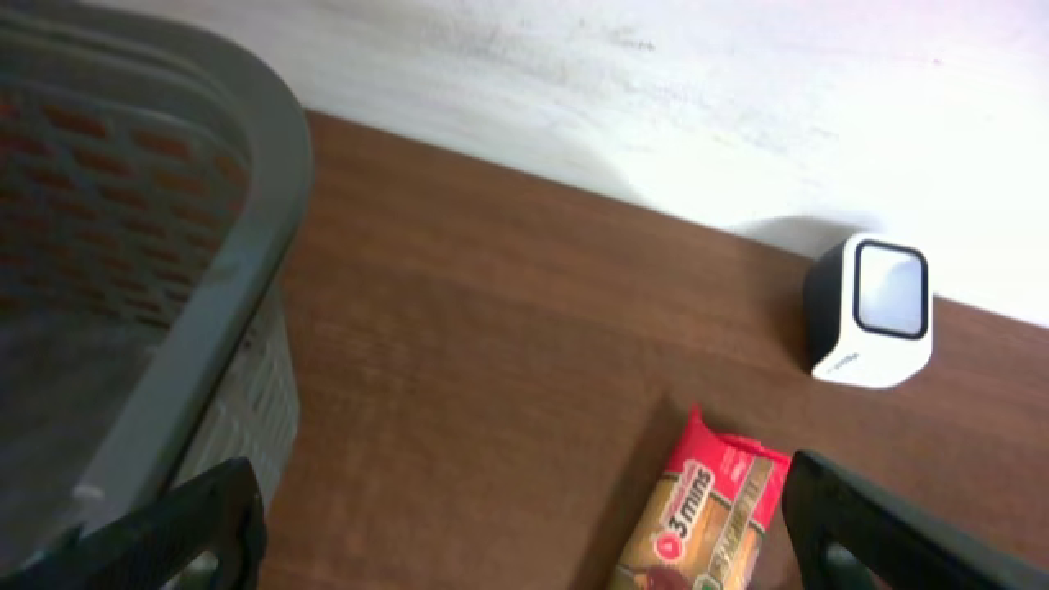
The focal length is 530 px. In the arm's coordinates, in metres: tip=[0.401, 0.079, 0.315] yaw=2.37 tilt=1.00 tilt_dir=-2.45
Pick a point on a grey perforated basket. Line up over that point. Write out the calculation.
Grey perforated basket: at (158, 169)
Where the gripper would land: (444, 575)
Offset right in the image: about -0.156 m
Offset up in the image: about 0.156 m
Image right, in the arm's axes = (cos(yaw), sin(yaw)) = (cos(2.37), sin(2.37)) = (-0.717, 0.697)
Image up, in the arm's axes = (-sin(yaw), cos(yaw)) = (-0.697, -0.717)
Move = offset right * image right + offset up * image up = -0.156 * (-0.717, 0.697) + 0.156 * (-0.697, -0.717) = (0.003, -0.221) m
Target = tip + move = (0.401, 0.079) + (0.003, -0.221) = (0.404, -0.142) m
Length of the move = sqrt(0.003^2 + (-0.221)^2) = 0.221 m
Lined up before moving (within 0.02 m)? 0.221 >= 0.02, so no
